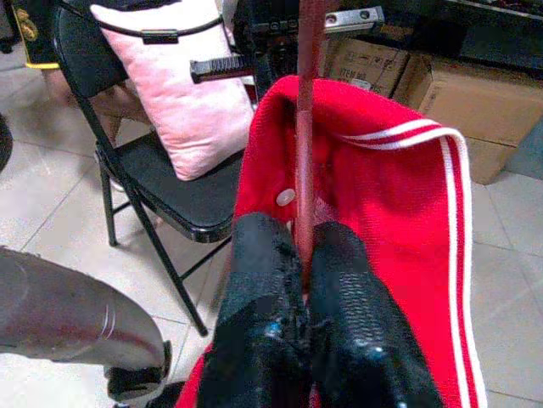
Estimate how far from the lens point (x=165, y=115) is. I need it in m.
Approx. 0.741 m.
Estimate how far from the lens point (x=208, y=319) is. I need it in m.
Approx. 0.967 m.
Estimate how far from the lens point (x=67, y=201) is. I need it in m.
Approx. 1.197 m.
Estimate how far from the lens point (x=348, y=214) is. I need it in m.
Approx. 0.133 m.
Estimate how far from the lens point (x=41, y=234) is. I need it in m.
Approx. 1.095 m.
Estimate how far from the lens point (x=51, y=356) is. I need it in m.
Approx. 0.346 m.
